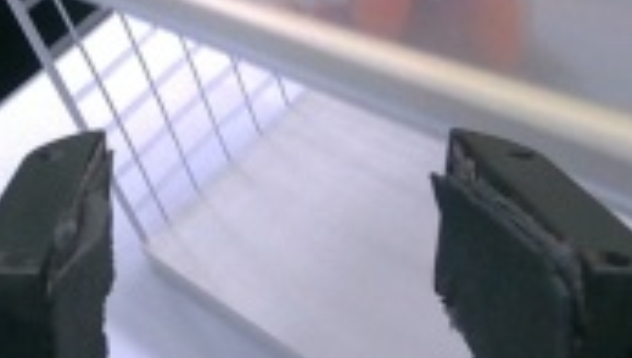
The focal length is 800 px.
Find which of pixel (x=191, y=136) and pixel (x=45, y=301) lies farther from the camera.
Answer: Pixel (x=191, y=136).
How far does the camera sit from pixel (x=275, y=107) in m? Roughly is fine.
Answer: 0.46m.
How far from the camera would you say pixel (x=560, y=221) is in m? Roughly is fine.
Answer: 0.08m.
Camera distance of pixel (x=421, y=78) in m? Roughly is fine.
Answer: 0.17m.
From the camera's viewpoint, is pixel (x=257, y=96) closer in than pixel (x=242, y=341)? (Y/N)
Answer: N.
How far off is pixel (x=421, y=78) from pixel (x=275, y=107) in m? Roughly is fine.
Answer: 0.30m.
